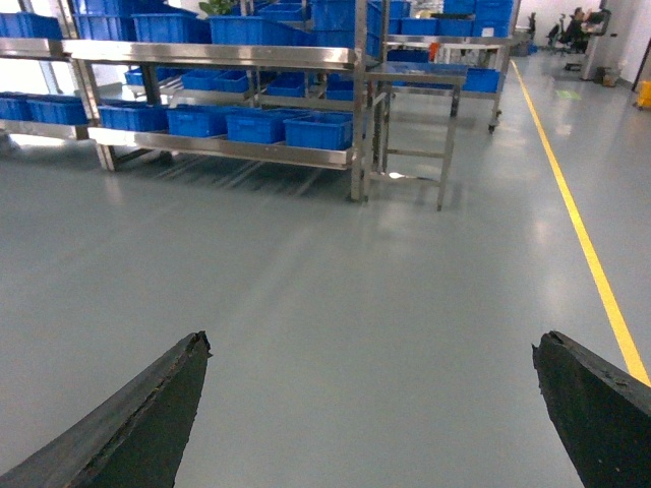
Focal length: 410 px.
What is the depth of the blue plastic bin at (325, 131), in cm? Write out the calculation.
True span: about 39.2 cm
Edge pixels: (286, 131), (352, 131)
Span in the image = 352 - 286 = 66 px
Depth = focal length * true span / span in the image = 410 * 39.2 / 66 = 243.5 cm
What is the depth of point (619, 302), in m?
1.715
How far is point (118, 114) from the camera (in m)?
2.650
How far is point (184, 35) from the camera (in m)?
2.308
